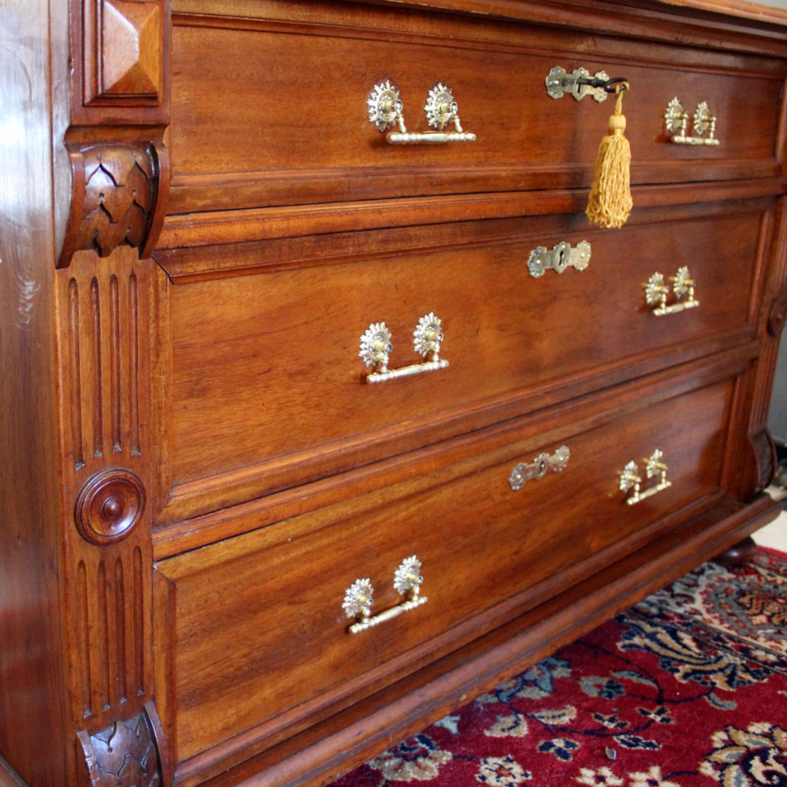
Straight-line distance, the middle drawer seen at 489,317 to the gold silk tassel seen at 611,174: 22 cm.
The camera's distance to the bottom drawer seen at 459,545 comes out to 184 cm.
Looking at the spot at pixel 696,664 and the carved corner ornament seen at 116,197, the one further back is the spot at pixel 696,664.
The real-world distance between the spot at pixel 409,223 and the brass drawer handle seen at 433,108 is approximately 12 cm.
Measured from the camera, the middle drawer seen at 489,317 is 179 cm away.
The camera is separated from the gold silk tassel seen at 611,174 by 178 cm.
The range from the camera to the brass drawer handle seen at 433,108 is 163 cm.
The depth of the spot at pixel 85,557 is 144 cm.
